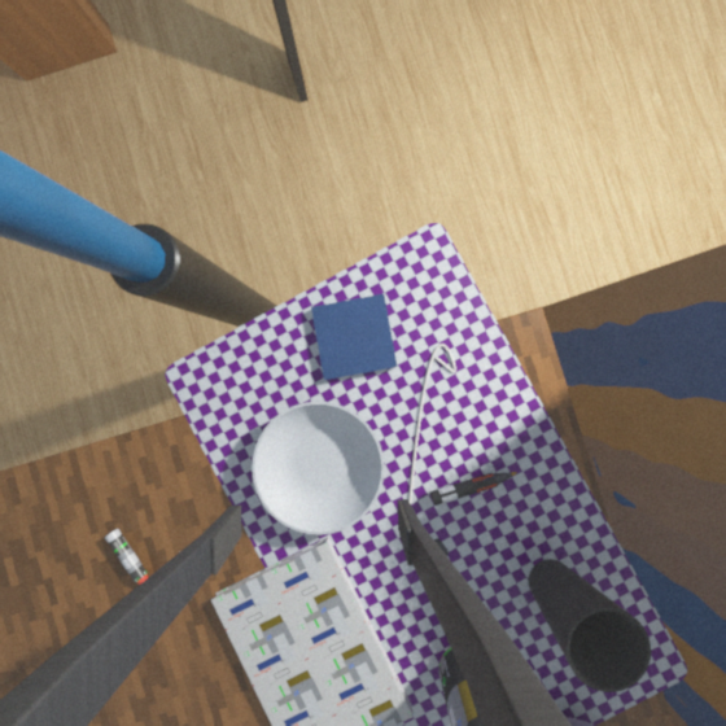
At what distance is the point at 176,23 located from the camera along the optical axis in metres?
1.272

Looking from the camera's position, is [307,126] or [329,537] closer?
[329,537]

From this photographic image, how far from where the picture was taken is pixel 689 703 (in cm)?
74.1

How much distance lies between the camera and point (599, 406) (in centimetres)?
73.9

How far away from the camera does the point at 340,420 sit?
0.359m

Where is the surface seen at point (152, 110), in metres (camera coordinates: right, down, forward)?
(-0.912, -1.091, 1.269)

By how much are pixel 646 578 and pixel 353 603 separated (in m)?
0.887

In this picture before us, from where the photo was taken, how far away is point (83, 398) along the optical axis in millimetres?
1260

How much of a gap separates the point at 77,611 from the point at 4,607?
0.095 meters

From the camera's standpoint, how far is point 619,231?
122.7 cm

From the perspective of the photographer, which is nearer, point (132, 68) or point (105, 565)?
point (105, 565)

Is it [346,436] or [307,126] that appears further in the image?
[307,126]

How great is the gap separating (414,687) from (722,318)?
0.673 meters

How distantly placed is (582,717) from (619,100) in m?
1.945

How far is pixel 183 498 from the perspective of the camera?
0.374 metres

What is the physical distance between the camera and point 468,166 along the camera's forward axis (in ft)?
4.073

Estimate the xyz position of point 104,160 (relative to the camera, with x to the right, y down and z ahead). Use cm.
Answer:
(-112.0, -87.9, 127.0)
